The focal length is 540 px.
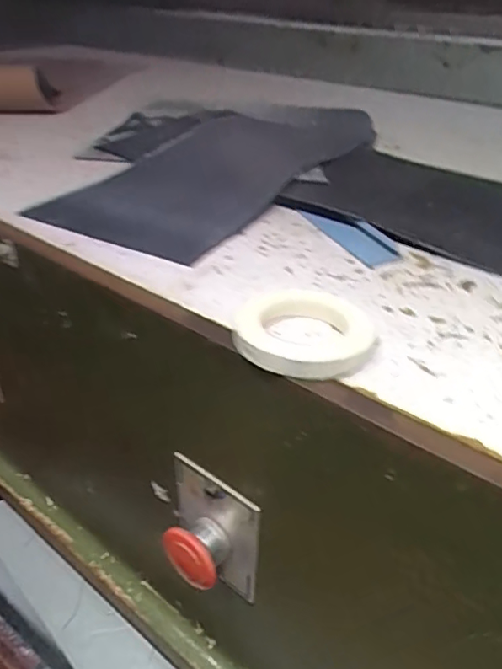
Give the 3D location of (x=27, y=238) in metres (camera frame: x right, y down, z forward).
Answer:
(-0.137, -0.059, 0.330)

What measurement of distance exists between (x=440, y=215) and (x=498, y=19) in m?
1.230

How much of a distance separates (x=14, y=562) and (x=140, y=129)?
43.1 cm

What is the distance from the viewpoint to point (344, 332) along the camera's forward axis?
0.793ft

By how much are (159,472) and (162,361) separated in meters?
0.098

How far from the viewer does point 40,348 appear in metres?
0.363

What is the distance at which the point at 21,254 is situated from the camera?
1.075 feet

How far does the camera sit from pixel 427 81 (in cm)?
139.3

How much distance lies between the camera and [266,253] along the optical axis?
32.3cm

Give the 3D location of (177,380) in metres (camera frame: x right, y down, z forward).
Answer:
(-0.039, 0.024, 0.283)

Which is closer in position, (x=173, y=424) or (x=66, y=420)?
(x=173, y=424)

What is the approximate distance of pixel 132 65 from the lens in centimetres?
83.1

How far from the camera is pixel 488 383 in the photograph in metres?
0.225

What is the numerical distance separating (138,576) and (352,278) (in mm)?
306

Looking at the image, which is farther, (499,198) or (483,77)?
(483,77)

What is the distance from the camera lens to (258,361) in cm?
22.8

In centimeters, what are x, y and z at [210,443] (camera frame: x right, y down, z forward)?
(-2.3, 6.0, 29.7)

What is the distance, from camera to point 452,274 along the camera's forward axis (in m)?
0.306

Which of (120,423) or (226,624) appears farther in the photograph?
(226,624)

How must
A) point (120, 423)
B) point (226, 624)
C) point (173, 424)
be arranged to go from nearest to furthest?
point (173, 424)
point (120, 423)
point (226, 624)

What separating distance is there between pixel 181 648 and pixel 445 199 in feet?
1.257

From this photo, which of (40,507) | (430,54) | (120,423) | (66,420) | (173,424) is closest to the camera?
(173,424)

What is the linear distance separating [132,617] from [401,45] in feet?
4.513
